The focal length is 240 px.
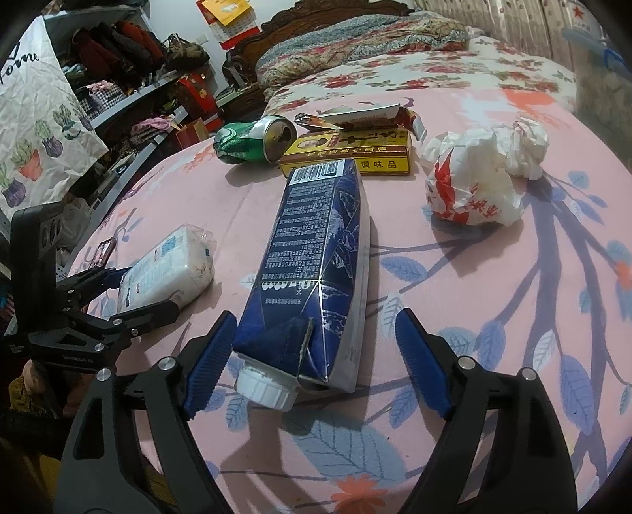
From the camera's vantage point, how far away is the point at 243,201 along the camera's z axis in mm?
243

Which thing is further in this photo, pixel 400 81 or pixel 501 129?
pixel 400 81

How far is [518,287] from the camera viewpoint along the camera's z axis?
104 millimetres

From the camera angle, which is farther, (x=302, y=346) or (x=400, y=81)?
(x=400, y=81)

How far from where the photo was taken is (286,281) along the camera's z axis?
0.10 metres

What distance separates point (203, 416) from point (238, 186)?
0.784 feet

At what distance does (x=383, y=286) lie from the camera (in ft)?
0.45

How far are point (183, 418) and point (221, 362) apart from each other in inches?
1.53

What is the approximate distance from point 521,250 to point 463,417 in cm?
12.4

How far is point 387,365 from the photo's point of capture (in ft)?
0.36

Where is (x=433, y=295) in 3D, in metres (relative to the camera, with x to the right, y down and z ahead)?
(0.065, 0.023, 0.123)

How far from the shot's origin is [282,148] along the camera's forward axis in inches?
10.06

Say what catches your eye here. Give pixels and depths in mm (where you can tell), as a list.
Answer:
- phone (102, 251)
- torn wrapper (356, 114): 185 mm
- dark blue milk carton (316, 244): 103 mm
- crumpled white paper bag (474, 181): 100 mm

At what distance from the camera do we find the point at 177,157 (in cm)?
56.4

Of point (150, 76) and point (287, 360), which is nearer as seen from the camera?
point (287, 360)

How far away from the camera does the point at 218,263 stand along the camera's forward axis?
0.20 m

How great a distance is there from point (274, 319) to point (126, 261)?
32.0cm

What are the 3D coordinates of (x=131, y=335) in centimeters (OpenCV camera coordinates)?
(-12.1, 5.3, 12.0)
